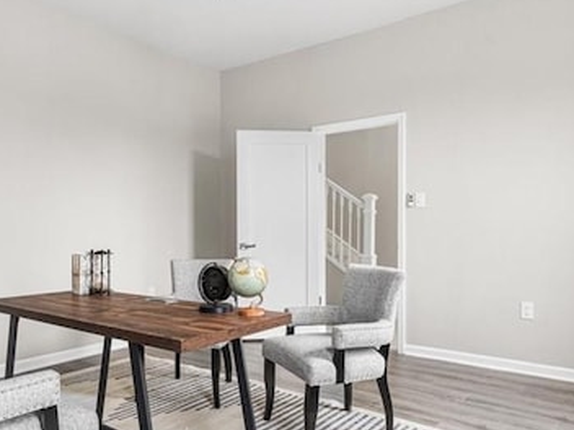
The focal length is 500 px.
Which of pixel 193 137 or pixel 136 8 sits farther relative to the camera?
pixel 193 137

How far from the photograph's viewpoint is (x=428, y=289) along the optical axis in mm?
4035

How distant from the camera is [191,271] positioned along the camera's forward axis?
3.29m

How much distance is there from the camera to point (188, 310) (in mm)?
2079

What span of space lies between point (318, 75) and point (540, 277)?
8.31 ft

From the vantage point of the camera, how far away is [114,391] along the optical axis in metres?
3.04

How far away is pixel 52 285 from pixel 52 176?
0.84 m

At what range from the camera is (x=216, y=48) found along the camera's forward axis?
4.74m

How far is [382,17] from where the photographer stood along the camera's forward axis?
163 inches

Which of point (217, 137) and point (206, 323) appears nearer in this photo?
point (206, 323)

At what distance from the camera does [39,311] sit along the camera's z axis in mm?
2040

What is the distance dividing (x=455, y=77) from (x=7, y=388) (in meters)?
3.67

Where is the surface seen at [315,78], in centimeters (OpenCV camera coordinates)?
(25, -126, 475)

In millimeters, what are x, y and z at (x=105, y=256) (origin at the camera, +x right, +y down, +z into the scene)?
(-998, 229, 2663)

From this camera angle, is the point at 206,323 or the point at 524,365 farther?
the point at 524,365

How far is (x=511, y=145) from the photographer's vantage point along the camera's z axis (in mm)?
3713

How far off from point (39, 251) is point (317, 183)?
2.51m

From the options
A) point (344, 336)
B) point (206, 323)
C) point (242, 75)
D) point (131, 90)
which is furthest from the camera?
point (242, 75)

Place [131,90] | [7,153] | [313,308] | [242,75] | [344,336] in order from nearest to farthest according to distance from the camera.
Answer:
[344,336]
[313,308]
[7,153]
[131,90]
[242,75]

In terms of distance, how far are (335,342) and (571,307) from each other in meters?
2.05

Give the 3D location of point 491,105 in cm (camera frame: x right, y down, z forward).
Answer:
(148, -80, 380)

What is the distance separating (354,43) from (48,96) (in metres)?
2.60

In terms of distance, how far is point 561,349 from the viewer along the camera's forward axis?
3.49m
